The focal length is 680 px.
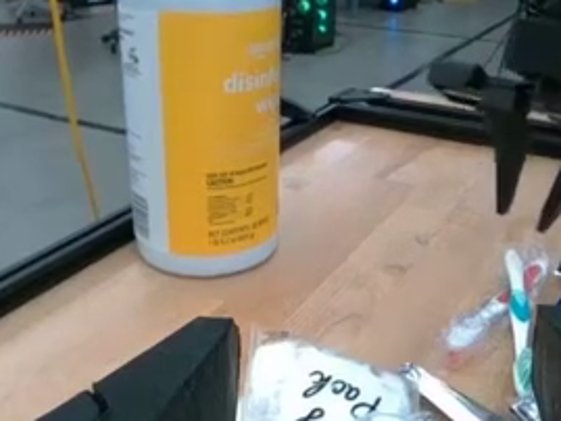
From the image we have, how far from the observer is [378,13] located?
16.736 ft

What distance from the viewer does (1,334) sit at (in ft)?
1.396

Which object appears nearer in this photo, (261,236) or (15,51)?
(261,236)

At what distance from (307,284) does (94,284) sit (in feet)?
0.490

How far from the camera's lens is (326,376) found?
0.298 meters

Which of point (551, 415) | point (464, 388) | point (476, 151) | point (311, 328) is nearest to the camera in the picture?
point (551, 415)

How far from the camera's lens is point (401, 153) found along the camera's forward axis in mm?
739

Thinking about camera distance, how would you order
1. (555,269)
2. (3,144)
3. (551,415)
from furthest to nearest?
(3,144) > (555,269) > (551,415)

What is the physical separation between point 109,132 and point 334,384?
3045 mm

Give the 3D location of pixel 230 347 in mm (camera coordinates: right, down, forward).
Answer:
(-7, 19, 95)

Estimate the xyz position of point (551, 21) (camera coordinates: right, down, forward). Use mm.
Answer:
(155, -108, 377)

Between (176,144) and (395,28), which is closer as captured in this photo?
(176,144)

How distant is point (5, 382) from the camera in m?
0.383

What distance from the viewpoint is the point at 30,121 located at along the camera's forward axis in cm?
346.4

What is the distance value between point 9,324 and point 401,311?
0.831ft

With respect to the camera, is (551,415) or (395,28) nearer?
(551,415)

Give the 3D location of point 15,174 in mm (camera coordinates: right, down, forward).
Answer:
(-1072, -148, 2810)

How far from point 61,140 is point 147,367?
3.289 m

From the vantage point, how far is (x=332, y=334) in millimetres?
426

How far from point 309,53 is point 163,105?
148.88 inches

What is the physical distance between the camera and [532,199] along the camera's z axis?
0.628 meters

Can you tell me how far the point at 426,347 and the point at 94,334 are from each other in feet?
0.675

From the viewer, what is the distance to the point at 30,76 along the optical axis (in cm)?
406.6
